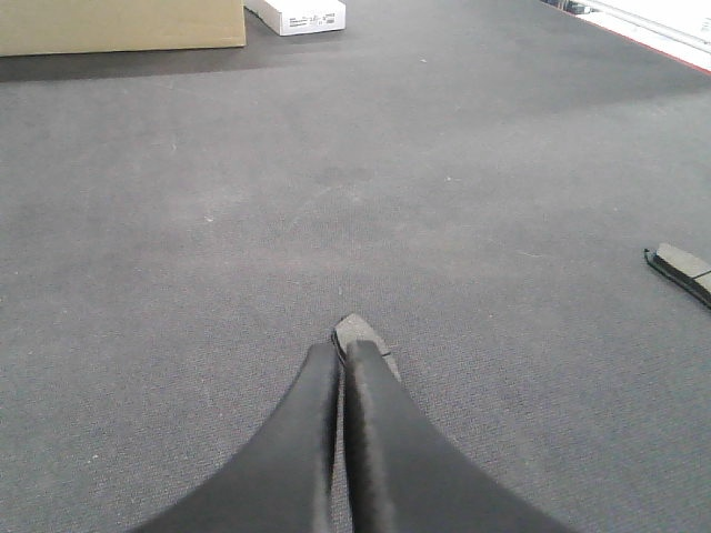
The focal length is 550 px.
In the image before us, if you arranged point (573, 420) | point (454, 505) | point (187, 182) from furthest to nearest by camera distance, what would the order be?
point (187, 182) → point (573, 420) → point (454, 505)

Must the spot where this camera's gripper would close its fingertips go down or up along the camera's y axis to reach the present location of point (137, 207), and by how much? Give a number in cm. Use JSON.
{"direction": "up", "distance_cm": 6.7}

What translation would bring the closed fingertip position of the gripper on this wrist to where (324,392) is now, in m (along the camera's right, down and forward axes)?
(-0.003, -0.004, -0.027)

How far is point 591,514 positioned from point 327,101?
639mm

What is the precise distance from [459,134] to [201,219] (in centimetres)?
37.0

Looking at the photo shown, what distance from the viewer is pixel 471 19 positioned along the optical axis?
120.3cm

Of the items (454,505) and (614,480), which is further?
(614,480)

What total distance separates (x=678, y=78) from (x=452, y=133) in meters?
0.485

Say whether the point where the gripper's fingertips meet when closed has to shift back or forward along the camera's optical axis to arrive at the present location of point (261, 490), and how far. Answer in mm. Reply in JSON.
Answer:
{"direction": "back", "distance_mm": 55}

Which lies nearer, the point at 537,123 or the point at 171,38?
the point at 537,123

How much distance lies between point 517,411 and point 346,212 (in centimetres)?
27.1

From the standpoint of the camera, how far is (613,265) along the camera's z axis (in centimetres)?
51.7

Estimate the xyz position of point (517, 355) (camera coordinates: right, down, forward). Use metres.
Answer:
(0.135, 0.088, 0.423)

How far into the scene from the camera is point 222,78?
2.882ft

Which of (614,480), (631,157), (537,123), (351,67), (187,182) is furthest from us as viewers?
(351,67)

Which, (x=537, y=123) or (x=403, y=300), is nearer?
(x=403, y=300)

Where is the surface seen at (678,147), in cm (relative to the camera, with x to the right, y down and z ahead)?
(44.2, -12.5, 72.3)

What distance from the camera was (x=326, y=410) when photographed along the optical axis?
0.290 ft

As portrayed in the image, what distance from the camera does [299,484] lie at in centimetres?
6.7

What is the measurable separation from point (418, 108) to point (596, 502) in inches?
23.27

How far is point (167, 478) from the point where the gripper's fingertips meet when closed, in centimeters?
26.6

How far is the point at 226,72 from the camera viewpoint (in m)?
0.897

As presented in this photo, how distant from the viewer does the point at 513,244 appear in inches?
21.21

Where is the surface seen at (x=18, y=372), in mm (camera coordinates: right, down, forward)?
(-231, 93, 395)

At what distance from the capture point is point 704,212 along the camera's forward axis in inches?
23.48

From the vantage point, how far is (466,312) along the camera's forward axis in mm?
460

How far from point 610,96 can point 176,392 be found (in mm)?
791
